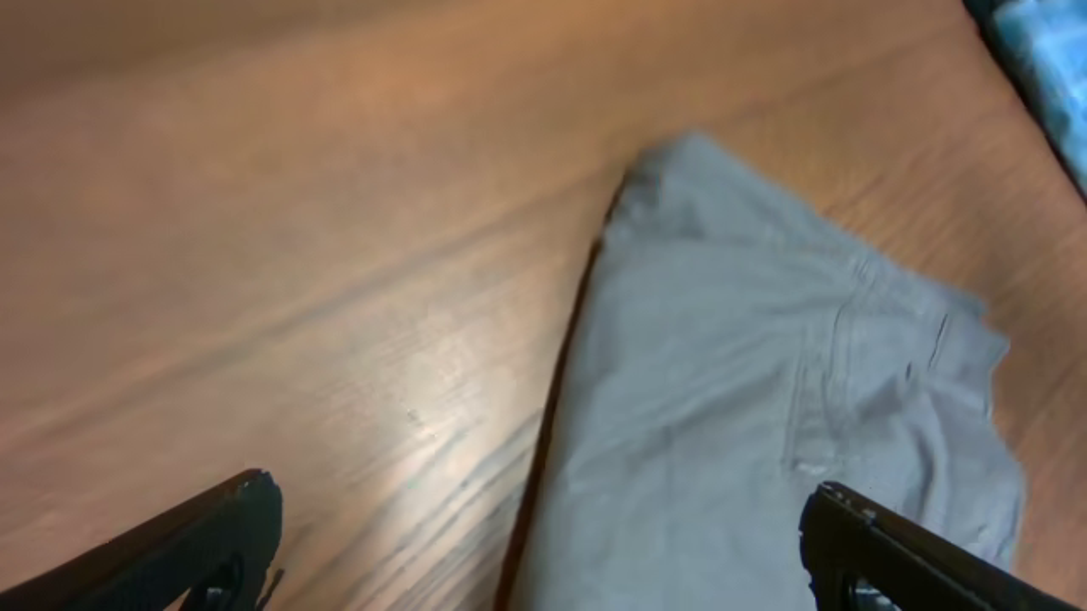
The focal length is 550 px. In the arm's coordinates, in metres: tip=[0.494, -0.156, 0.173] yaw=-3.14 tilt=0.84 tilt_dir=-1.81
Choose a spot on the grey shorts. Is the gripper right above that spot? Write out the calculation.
Grey shorts: pixel (778, 365)
Where the gripper would land: (440, 505)
Gap right in the picture ~ 0.184 m
Gap up in the picture ~ 0.078 m
Picture right, in the arm's axes = (cos(yaw), sin(yaw)) = (cos(-3.14), sin(-3.14)) = (-1.000, -0.002)
Picture up, in the arm's axes = (-sin(yaw), cos(yaw)) = (0.002, -1.000)
Move = gap right * picture right + gap up * picture up = 0.184 * (-1.000, -0.002) + 0.078 * (0.002, -1.000) = (-0.184, -0.078) m
Target = tip + move = (0.494, -0.156) + (-0.184, -0.078) = (0.310, -0.234) m
Distance to move = sqrt((-0.184)**2 + (-0.078)**2) = 0.200 m
Lined up (within 0.02 m)? 0.200 >= 0.02, so no
